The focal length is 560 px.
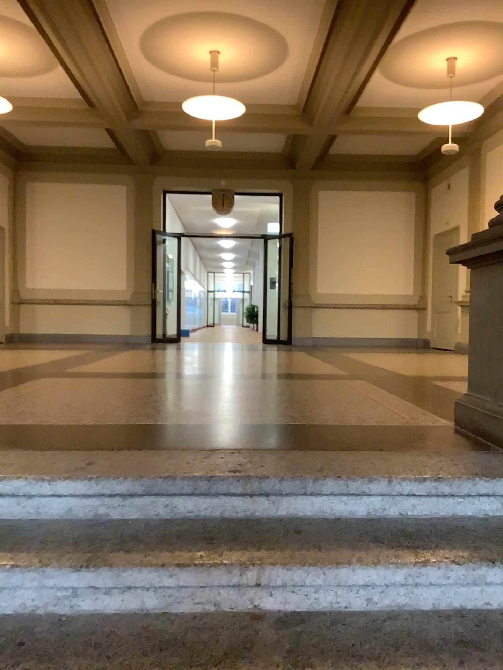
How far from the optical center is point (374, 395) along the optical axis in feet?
11.9

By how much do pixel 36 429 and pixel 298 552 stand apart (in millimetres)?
1485

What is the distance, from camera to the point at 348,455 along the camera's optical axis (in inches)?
85.7

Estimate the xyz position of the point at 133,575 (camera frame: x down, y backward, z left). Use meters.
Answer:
(0.70, -1.59, 0.33)

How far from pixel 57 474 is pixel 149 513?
347 mm

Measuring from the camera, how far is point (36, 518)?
1.87m

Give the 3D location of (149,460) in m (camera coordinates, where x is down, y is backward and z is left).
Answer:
(0.49, -2.08, 0.38)

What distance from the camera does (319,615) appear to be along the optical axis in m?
1.59

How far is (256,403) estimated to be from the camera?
3.33 metres

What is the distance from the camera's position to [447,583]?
163 cm

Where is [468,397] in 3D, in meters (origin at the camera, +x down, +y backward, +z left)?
(0.33, -2.62, -1.02)

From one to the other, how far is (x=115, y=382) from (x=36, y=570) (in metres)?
2.50

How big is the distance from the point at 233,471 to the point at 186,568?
431 millimetres

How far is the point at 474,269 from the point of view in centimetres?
256

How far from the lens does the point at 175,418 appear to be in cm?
288

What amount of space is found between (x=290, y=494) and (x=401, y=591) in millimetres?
472

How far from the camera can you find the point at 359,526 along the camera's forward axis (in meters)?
1.86

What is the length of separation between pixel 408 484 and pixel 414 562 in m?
0.37
